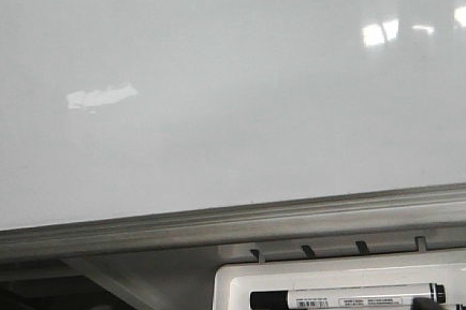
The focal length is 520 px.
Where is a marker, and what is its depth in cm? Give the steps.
Pixel: (362, 295)
Endpoints: (250, 301), (444, 293)
Size in pixels = sqrt((444 - 250)^2 + (301 - 293)^2) = 194 px
Physical size ≈ 14.6 cm
Depth = focal length * physical size / size in pixels = 520 * 14.6 / 194 = 39.1 cm
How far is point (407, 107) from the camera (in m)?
0.227
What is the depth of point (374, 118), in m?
0.233
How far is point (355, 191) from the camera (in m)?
0.246
